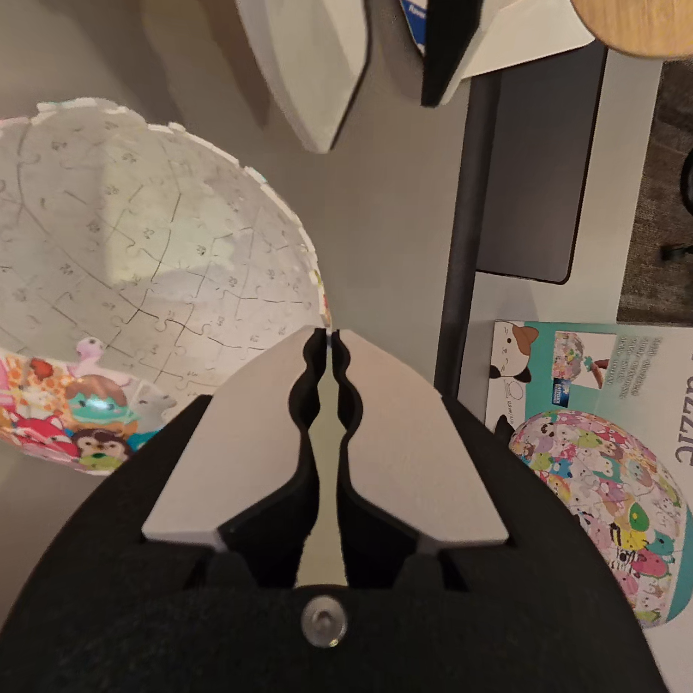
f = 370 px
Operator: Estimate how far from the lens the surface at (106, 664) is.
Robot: About 4.1 centimetres
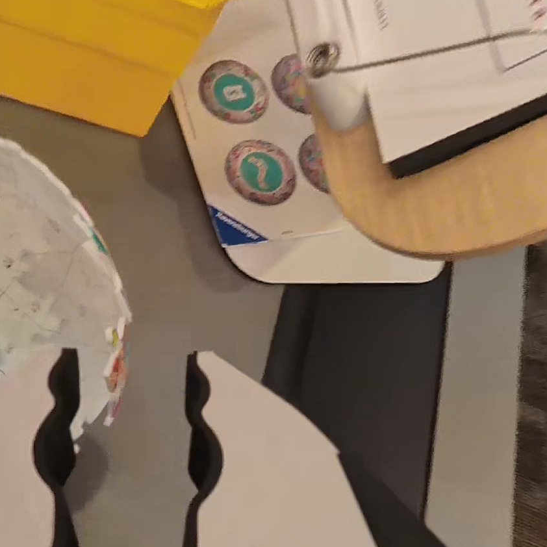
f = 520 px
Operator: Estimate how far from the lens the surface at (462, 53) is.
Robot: About 20.6 centimetres
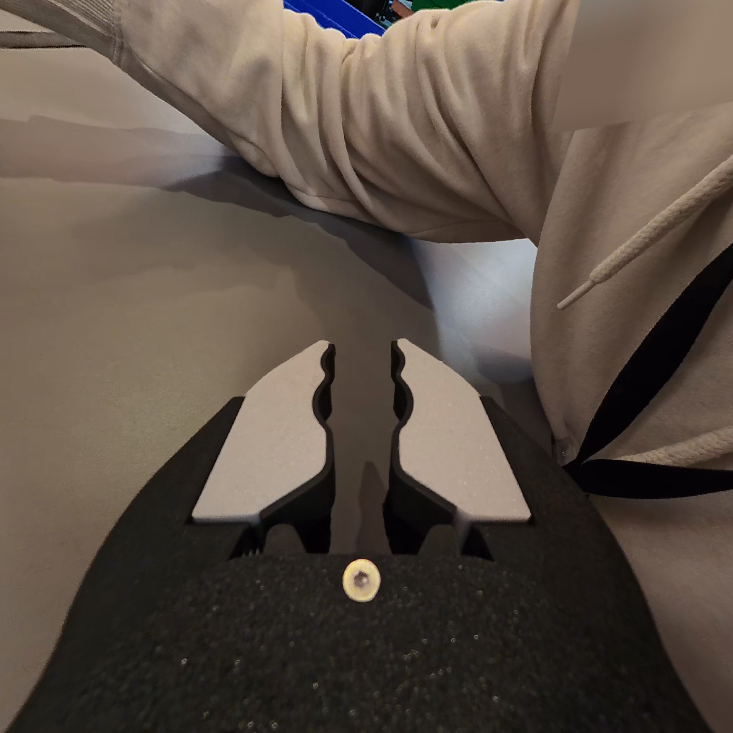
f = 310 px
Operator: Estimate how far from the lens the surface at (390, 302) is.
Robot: About 28.6 centimetres
